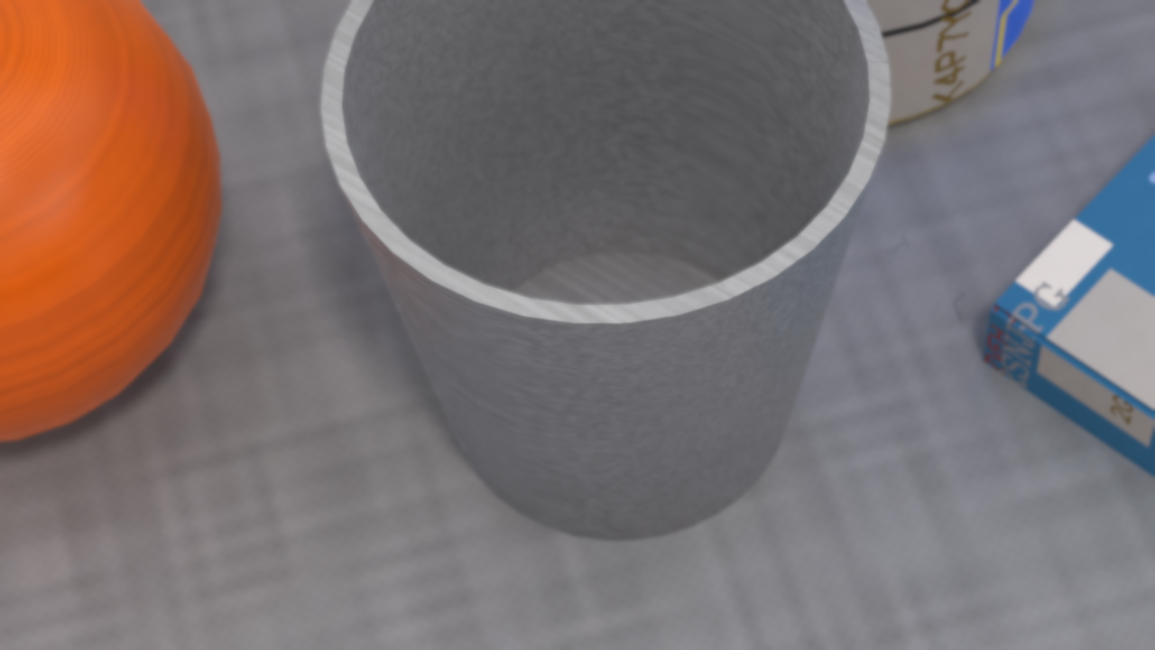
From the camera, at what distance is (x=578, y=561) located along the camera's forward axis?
0.45 m

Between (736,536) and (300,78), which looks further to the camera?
(300,78)

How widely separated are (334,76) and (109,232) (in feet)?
0.15

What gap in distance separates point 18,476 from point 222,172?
6.8 cm

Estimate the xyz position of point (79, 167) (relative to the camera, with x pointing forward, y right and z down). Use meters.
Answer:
(0.418, -0.074, -0.023)

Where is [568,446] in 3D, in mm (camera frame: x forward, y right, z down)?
(419, -1, 18)

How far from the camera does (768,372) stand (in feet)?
1.36

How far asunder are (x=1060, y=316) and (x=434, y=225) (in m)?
0.10

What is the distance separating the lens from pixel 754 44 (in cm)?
43.3

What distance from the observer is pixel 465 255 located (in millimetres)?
459

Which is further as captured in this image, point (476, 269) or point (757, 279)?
point (476, 269)

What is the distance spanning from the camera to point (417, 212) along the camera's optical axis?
1.438ft

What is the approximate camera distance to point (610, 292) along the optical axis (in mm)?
475

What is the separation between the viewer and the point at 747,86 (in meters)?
0.44

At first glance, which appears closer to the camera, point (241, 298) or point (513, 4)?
point (513, 4)

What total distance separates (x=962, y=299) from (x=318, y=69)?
0.12 metres

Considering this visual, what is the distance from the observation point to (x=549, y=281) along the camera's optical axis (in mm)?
477

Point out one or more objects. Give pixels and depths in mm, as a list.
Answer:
- cup (610, 212): 472 mm
